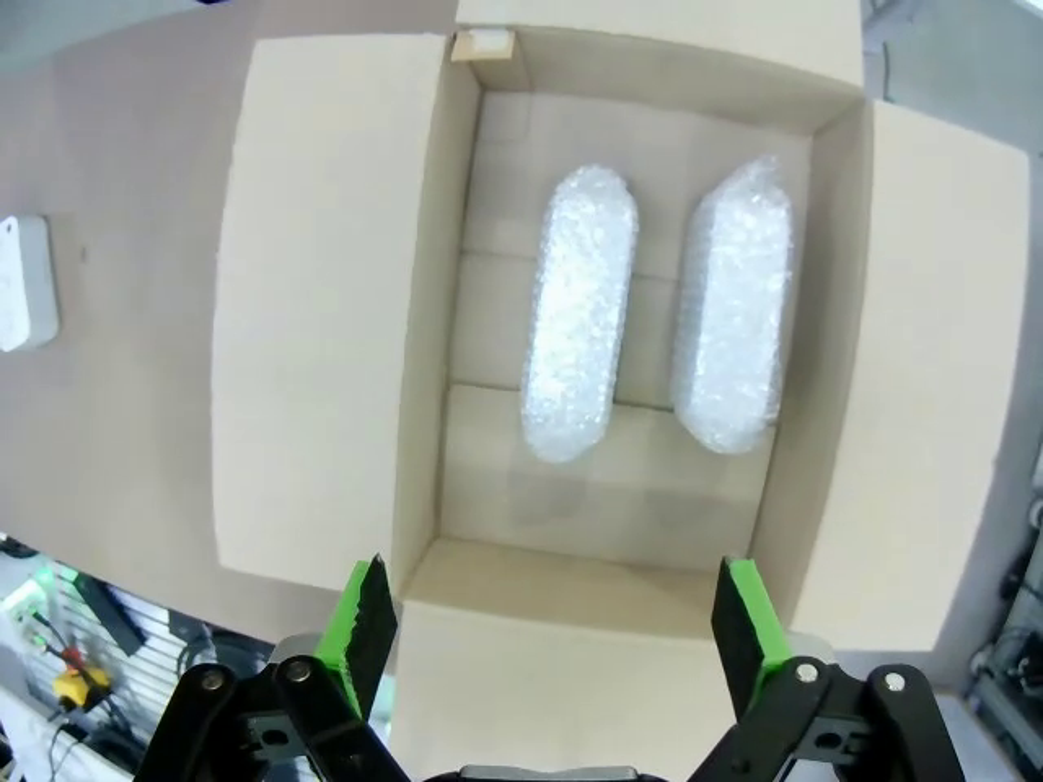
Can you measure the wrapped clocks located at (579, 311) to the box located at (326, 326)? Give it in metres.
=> Approximately 0.144 metres
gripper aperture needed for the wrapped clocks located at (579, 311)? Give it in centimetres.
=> Approximately 5.5 centimetres
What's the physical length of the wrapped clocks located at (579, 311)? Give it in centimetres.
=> Approximately 18.1 centimetres
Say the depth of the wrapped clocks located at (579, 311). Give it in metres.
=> Approximately 0.335 metres
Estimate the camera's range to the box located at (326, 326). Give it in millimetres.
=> Approximately 320 millimetres
